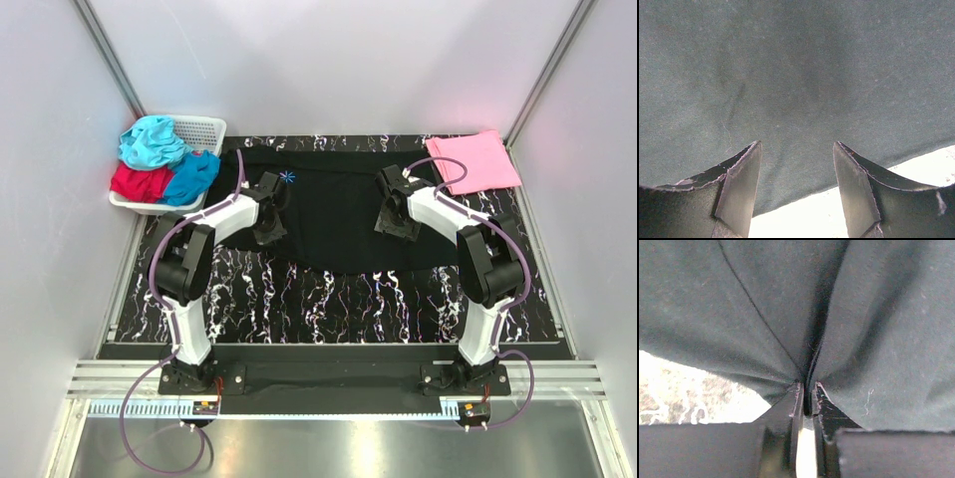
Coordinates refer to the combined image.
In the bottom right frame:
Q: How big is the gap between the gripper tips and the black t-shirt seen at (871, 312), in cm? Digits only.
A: 6.0
